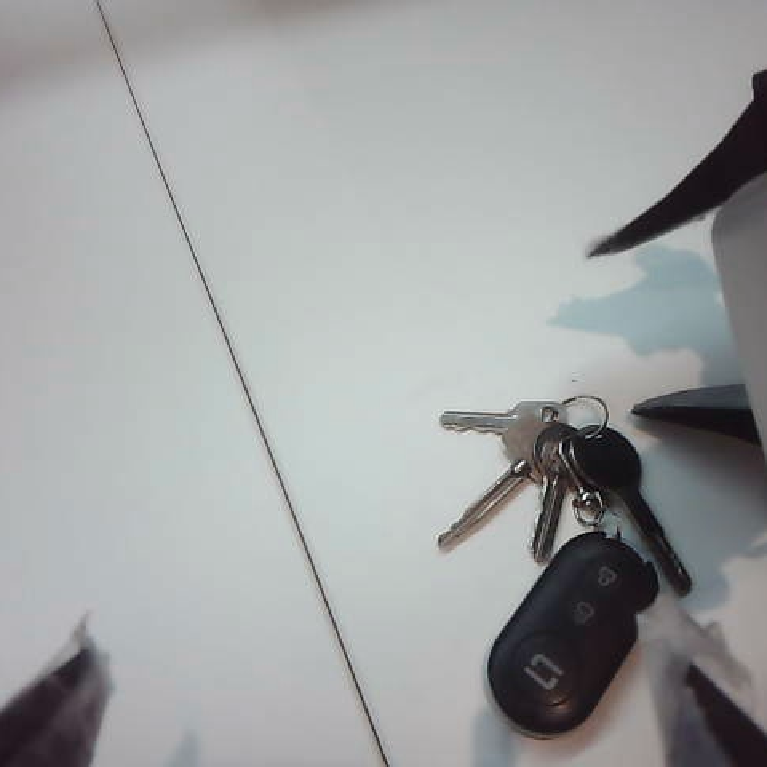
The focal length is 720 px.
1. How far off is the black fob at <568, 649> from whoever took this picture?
Looks like 22.3cm.
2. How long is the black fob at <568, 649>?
I'd guess 6.9cm.
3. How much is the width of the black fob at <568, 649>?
It measures about 3.5cm.
